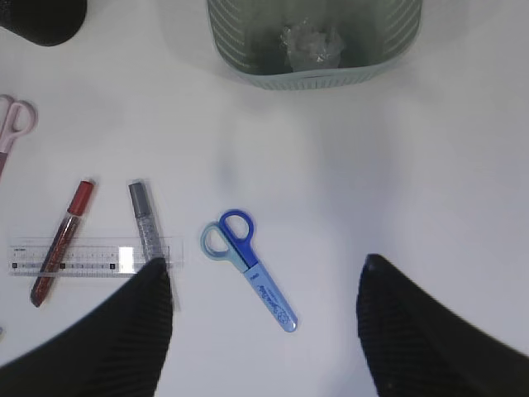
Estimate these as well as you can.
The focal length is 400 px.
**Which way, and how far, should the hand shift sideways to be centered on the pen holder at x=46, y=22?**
0.190 m left

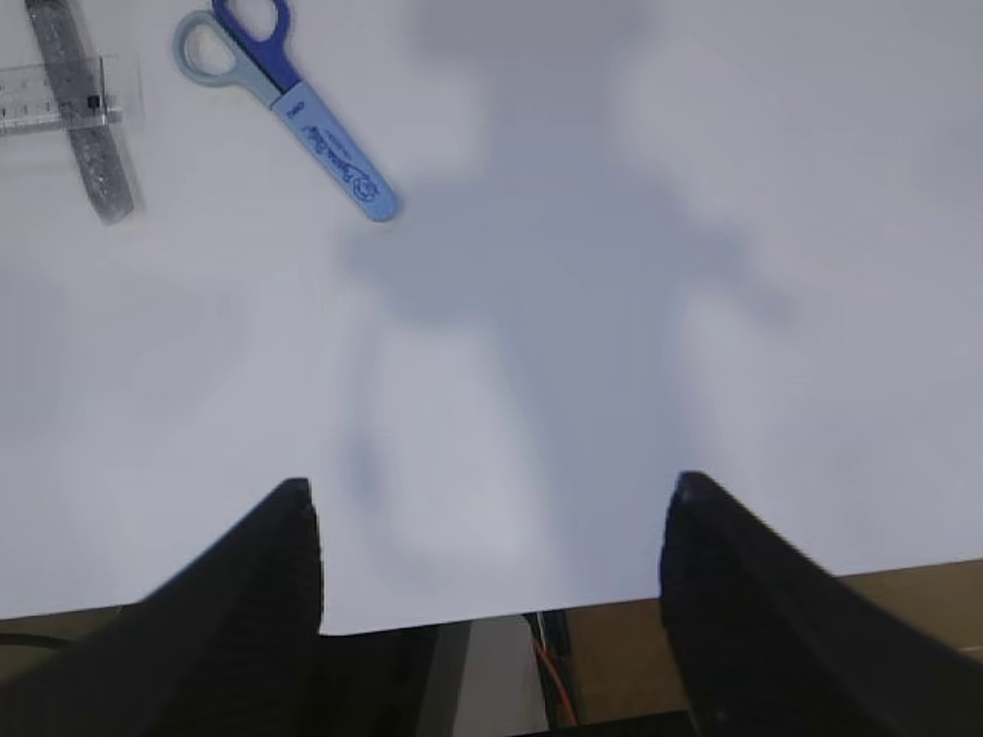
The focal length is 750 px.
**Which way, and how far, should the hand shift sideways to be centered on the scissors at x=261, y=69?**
0.092 m left

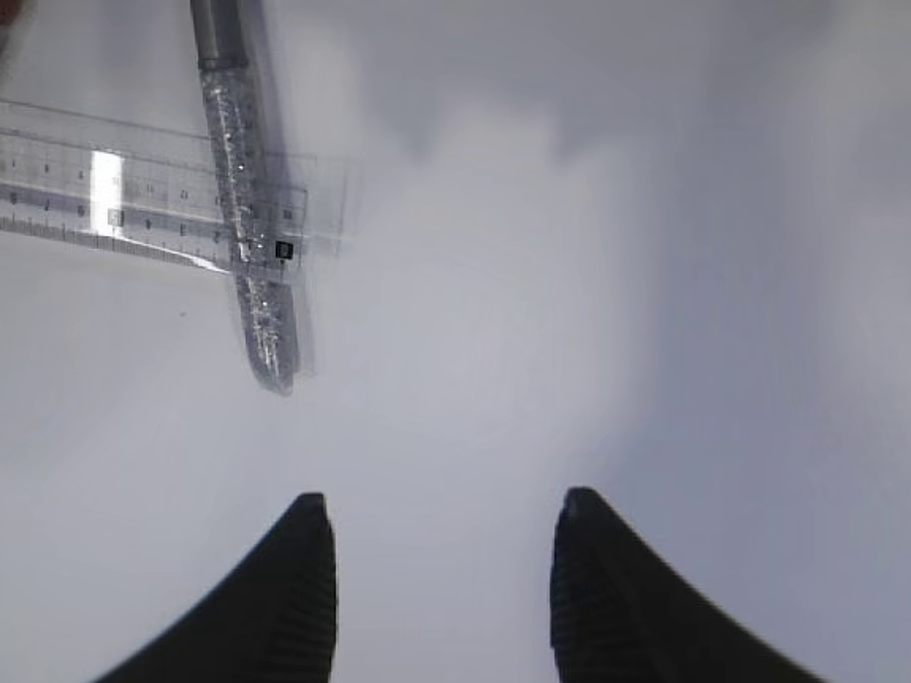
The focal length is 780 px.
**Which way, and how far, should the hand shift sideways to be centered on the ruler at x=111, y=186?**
0.096 m left

